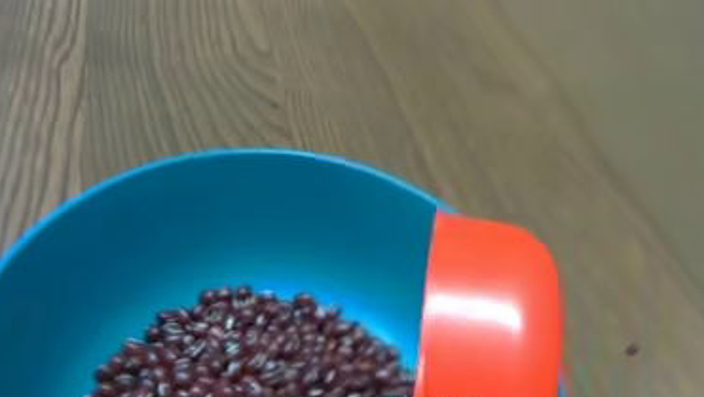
Looking through the camera, pixel <520, 33> is about 60 cm away.
Between pixel <672, 350> and pixel <245, 97>, the nearer to the camera turns out to be pixel <672, 350>.
The Euclidean distance from pixel <245, 97> to pixel <44, 289> measures 26 cm.
Straight-line distance, pixel <520, 33> to pixel <691, 223>: 28 cm.
Measured from the camera, the farther of pixel <545, 187> and pixel <44, 289> is pixel <545, 187>.
